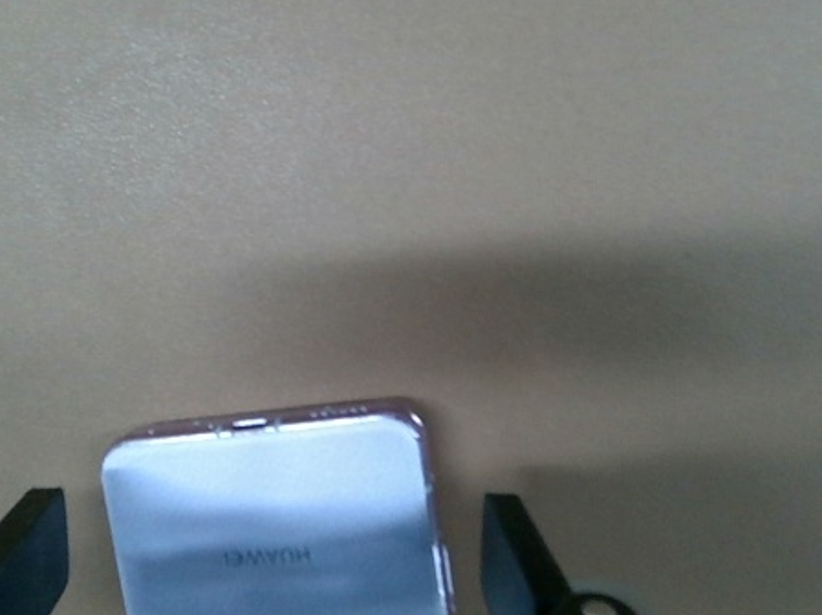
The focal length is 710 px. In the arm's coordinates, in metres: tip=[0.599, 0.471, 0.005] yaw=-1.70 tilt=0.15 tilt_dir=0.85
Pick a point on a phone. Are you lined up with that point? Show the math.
Phone: pixel (279, 542)
Where the gripper would land: (282, 511)
Offset right in the image: about 0.000 m
Offset up in the image: about -0.006 m
Image right, in the arm's axes = (cos(yaw), sin(yaw)) = (cos(-1.70), sin(-1.70)) = (-0.129, -0.992)
Image up, in the arm's axes = (-sin(yaw), cos(yaw)) = (0.992, -0.129)
Move = offset right * image right + offset up * image up = 0.000 * (-0.129, -0.992) + (-0.006) * (0.992, -0.129) = (-0.006, 0.001) m
Goal = tip + move = (0.599, 0.471) + (-0.006, 0.001) = (0.593, 0.472) m
Length of the move = sqrt((-0.006)^2 + 0.001^2) = 0.006 m
Lined up (within 0.02 m)? 0.006 < 0.02, so yes
